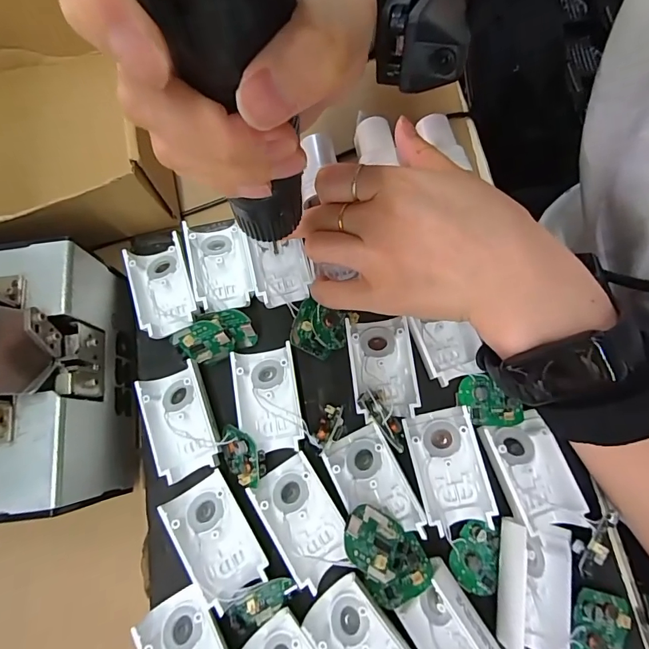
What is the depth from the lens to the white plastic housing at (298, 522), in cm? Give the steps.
Edges: (282, 462), (346, 567)
Physical size parallel to the image plane: about 6.3 cm
Size in the image = sqrt((346 - 282)^2 + (567 - 462)^2) = 123 px
Focal length: about 430 px
Distance = focal length * physical size / size in the image = 430 * 6.3 / 123 = 22.0 cm
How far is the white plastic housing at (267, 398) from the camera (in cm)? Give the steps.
Edges: (258, 353), (274, 450)
Physical size parallel to the image plane: about 5.5 cm
Size in the image = sqrt((274 - 258)^2 + (450 - 353)^2) = 98 px
Distance = focal length * physical size / size in the image = 430 * 5.5 / 98 = 24.1 cm
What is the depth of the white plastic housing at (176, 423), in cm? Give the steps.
Edges: (165, 376), (193, 473)
Physical size parallel to the image plane: about 5.6 cm
Size in the image = sqrt((193 - 165)^2 + (473 - 376)^2) = 101 px
Distance = focal length * physical size / size in the image = 430 * 5.6 / 101 = 23.8 cm
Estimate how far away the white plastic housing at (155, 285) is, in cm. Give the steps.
Edges: (146, 243), (170, 336)
Physical size parallel to the image plane: about 5.9 cm
Size in the image = sqrt((170 - 146)^2 + (336 - 243)^2) = 96 px
Distance = focal length * physical size / size in the image = 430 * 5.9 / 96 = 26.4 cm
